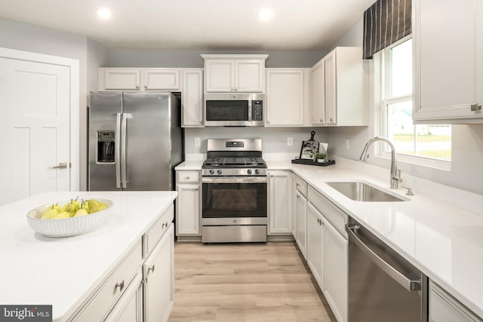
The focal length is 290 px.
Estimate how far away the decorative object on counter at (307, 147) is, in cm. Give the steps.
Opposite edges: (313, 130), (307, 160)
True span ≈ 38.1 cm
Span in the image = √((313 − 307)² + (160 − 130)²) = 31 px
Depth = focal length × true span / span in the image = 290 × 38.1 / 31 = 356.4 cm
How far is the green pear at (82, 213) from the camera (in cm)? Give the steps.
Opposite edges: (73, 216), (89, 213)
True span ≈ 6.1 cm
Span in the image = √((89 − 73)² + (216 − 213)²) = 16 px
Depth = focal length × true span / span in the image = 290 × 6.1 / 16 = 110.6 cm
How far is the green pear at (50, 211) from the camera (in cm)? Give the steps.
Opposite edges: (42, 218), (57, 204)
True span ≈ 7.9 cm
Span in the image = √((57 − 42)² + (218 − 204)²) = 21 px
Depth = focal length × true span / span in the image = 290 × 7.9 / 21 = 109.1 cm
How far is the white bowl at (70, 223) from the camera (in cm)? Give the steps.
Opposite edges: (28, 223), (110, 212)
True span ≈ 30.8 cm
Span in the image = √((110 − 28)² + (223 − 212)²) = 83 px
Depth = focal length × true span / span in the image = 290 × 30.8 / 83 = 107.6 cm
